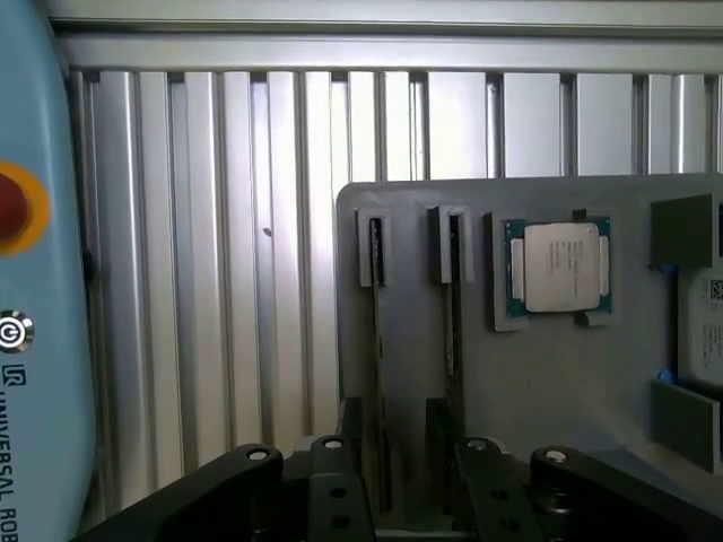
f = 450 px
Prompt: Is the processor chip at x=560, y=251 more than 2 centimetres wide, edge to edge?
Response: yes

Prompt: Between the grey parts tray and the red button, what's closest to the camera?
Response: the red button

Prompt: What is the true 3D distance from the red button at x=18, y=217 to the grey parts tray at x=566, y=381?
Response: 25.7 centimetres

